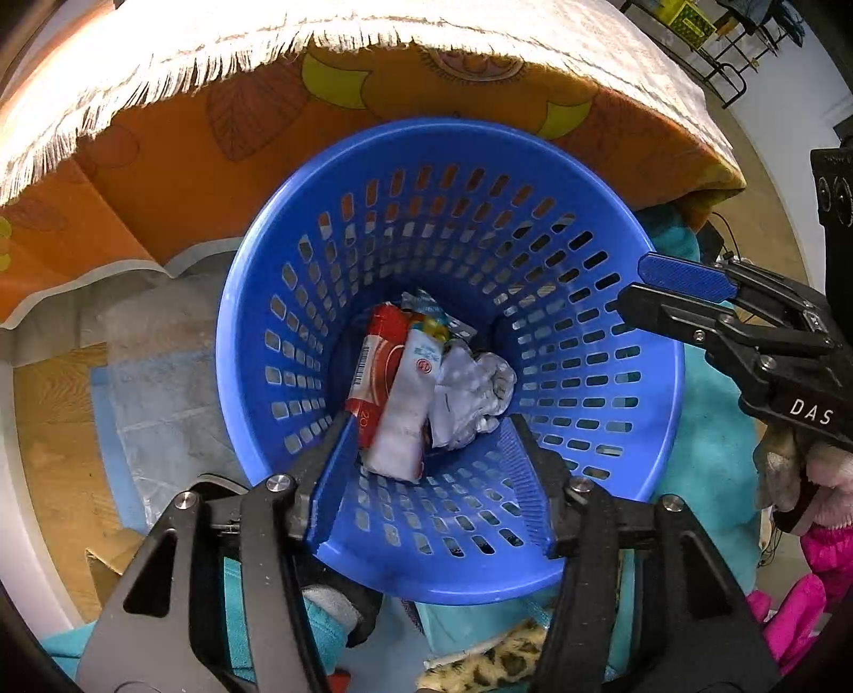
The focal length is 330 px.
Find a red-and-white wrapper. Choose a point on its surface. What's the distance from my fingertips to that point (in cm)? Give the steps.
Where the fingertips would meet: pixel (426, 422), depth ≈ 13.1 cm
Red-and-white wrapper: pixel (376, 373), depth ≈ 27.8 cm
Forward = object depth - fingertip depth = 27.8 - 13.1 = 14.7 cm
Right of the fingertips ≈ -4.3 cm
Down from the fingertips ≈ -0.3 cm
Straight-line distance = √(forward² + right² + down²) = √(14.7² + (-4.3)² + (-0.3)²) = 15.3 cm
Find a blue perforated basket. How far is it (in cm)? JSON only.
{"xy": [627, 373], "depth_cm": 20.0}
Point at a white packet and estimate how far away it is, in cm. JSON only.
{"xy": [407, 404], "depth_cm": 26.8}
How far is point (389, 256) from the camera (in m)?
0.287
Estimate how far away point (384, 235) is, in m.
0.246
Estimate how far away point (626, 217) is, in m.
0.169
